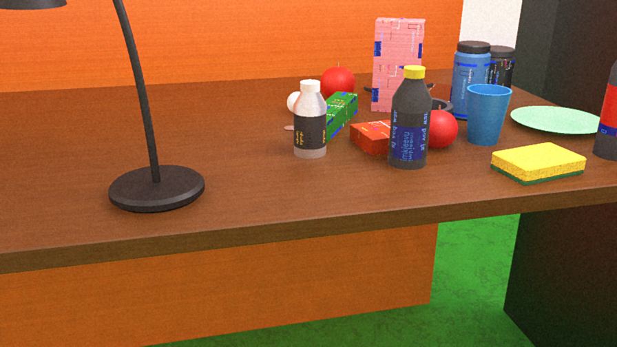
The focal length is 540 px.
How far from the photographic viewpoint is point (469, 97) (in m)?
0.888

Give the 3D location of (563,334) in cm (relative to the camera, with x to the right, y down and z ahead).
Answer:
(73.2, 46.1, 154.7)

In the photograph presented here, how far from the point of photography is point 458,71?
997 mm

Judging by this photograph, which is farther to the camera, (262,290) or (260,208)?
(262,290)

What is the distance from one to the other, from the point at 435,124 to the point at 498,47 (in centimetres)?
36.2

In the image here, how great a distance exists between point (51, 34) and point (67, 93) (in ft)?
0.603

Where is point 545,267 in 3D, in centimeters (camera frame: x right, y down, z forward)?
(70.3, 27.9, 160.4)

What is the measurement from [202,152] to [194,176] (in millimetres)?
138

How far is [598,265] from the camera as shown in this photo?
4.547 feet

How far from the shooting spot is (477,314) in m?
1.832

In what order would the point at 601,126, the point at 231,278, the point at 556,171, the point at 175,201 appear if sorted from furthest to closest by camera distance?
1. the point at 231,278
2. the point at 601,126
3. the point at 556,171
4. the point at 175,201

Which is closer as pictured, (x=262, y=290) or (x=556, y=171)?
(x=556, y=171)

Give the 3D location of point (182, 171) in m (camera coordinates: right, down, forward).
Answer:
(-0.178, -0.002, 0.759)

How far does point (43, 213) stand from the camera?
682 millimetres

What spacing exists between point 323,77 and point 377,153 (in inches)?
12.79

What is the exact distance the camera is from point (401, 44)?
1.015 meters

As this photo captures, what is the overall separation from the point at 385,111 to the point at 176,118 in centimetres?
40.9

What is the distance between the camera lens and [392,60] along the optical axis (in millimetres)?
1030

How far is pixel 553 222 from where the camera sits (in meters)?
1.548

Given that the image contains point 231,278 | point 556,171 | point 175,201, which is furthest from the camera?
point 231,278

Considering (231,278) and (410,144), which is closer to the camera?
(410,144)

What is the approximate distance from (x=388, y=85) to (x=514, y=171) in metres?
0.355

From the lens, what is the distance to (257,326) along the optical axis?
1.756m
